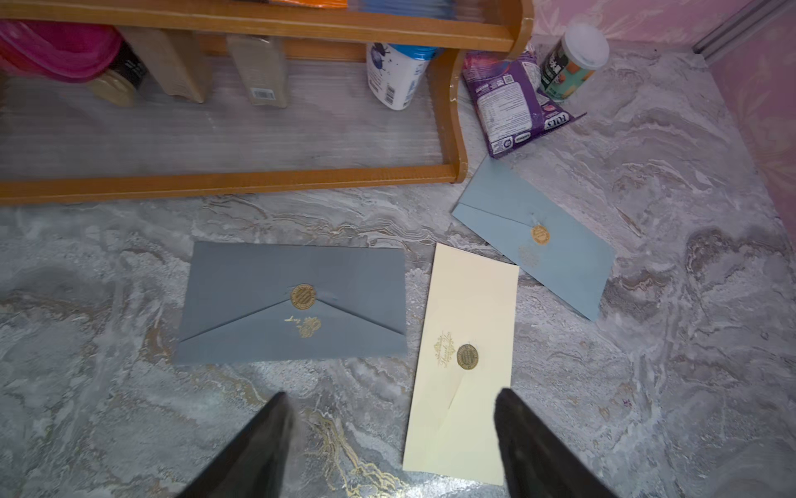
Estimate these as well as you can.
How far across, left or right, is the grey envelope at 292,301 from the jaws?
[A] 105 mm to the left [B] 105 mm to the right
[A] 105 mm to the left

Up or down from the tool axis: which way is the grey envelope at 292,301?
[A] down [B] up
[A] down

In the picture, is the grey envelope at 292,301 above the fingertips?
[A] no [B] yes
[B] yes

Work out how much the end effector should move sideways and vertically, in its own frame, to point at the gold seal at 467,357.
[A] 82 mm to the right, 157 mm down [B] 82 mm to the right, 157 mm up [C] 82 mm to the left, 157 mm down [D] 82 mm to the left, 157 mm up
[A] 82 mm to the right, 157 mm down

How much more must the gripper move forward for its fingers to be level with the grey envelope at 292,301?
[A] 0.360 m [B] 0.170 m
[B] 0.170 m

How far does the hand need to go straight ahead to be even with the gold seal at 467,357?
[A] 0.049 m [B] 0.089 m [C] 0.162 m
[C] 0.162 m

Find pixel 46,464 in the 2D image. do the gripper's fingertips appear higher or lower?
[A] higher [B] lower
[A] higher

